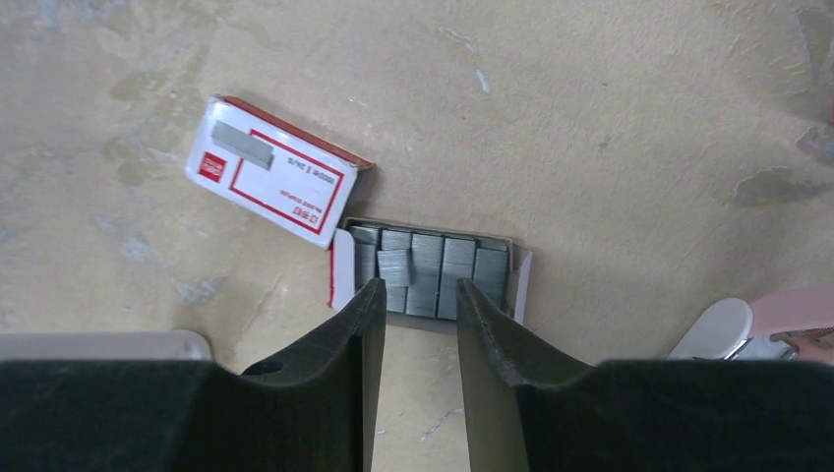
How much more must the gripper move forward for its fingers to be level with the red-and-white box at pixel (x=262, y=162) in centimeters?
=> Roughly 5.0cm.
How far away from the viewer does the small pink stapler sit in centimeters?
=> Maybe 13.5cm.
In order to align with the red-and-white box at pixel (x=262, y=162), should the arm translate left or right?
=> For the red-and-white box at pixel (x=262, y=162), it's left.
From the jaws, how far left or right is the small pink stapler in centimeters?
=> Roughly 11.5cm right.
